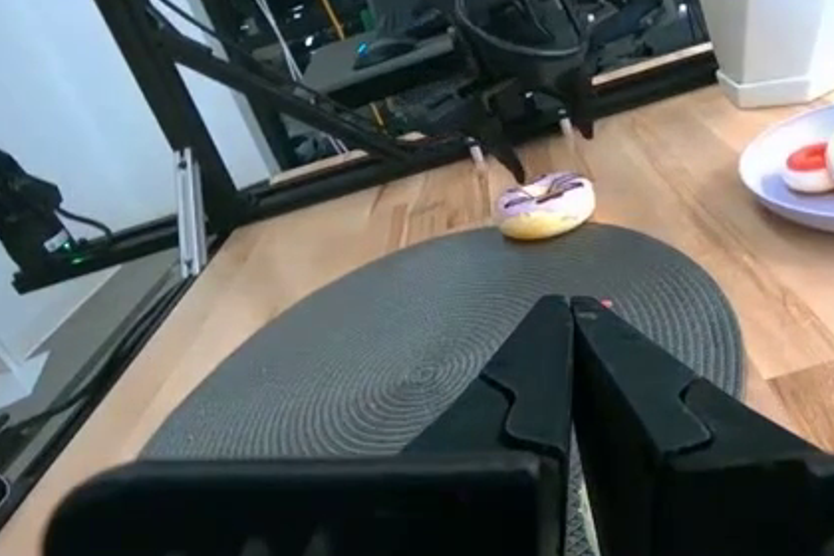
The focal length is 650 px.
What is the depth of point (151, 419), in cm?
44.3
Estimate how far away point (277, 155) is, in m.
3.23
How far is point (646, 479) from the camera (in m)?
0.06
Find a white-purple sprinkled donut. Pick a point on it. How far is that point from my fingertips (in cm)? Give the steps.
Where the fingertips would meet: at (576, 321), depth ≈ 10.9 cm
White-purple sprinkled donut: at (545, 207), depth ≈ 49.2 cm
Ahead = object depth − fingertip depth = 49.2 − 10.9 = 38.3 cm
Right of the fingertips ≈ 1.3 cm
Down from the fingertips ≈ -2.1 cm
Distance = √(ahead² + right² + down²) = √(38.3² + 1.3² + (-2.1)²) = 38.4 cm
